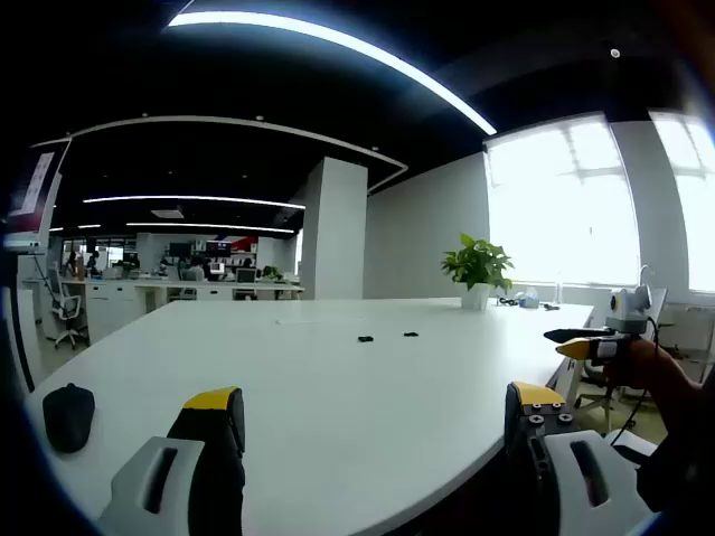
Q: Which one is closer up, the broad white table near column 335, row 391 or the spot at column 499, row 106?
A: broad white table near column 335, row 391
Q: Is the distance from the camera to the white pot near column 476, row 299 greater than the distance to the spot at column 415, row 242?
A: No.
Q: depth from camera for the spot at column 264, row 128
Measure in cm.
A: 228.9
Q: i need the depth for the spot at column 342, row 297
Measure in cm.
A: 291.7
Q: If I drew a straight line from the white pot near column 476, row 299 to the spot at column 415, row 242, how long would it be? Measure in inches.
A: 88.4
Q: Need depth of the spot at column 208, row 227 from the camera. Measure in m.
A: 4.501
